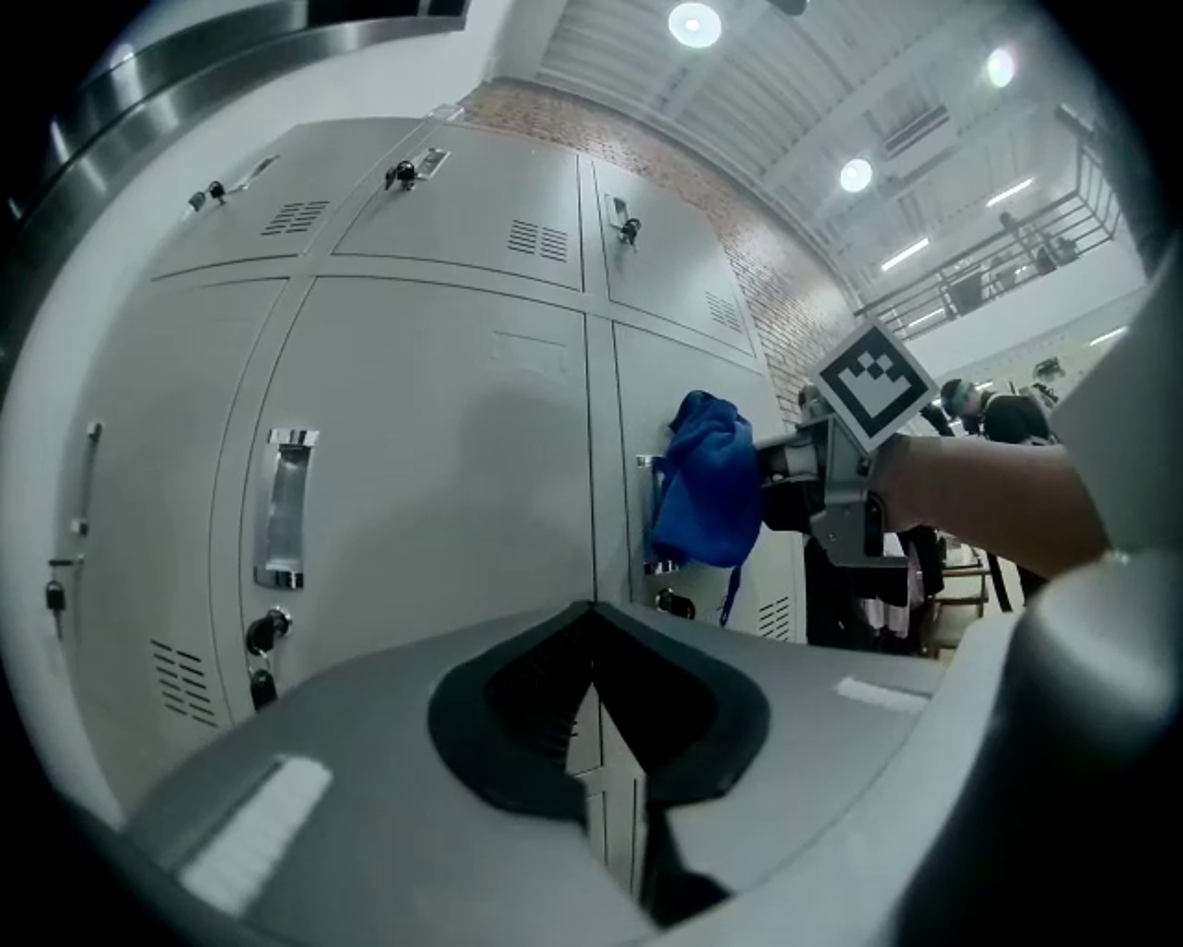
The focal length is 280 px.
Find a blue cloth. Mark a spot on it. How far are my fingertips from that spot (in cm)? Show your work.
Where the fingertips would meet: at (612, 599), depth ≈ 11.0 cm
Blue cloth: at (708, 518), depth ≈ 19.4 cm
Ahead = object depth - fingertip depth = 19.4 - 11.0 = 8.4 cm
Right of the fingertips ≈ 7.6 cm
Down from the fingertips ≈ -1.8 cm
Total distance = √(ahead² + right² + down²) = √(8.4² + 7.6² + (-1.8)²) = 11.5 cm
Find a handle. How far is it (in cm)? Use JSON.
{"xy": [647, 461], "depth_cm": 25.1}
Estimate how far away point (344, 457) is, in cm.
15.2
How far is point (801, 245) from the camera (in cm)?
308.7
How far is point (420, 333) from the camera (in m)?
0.190
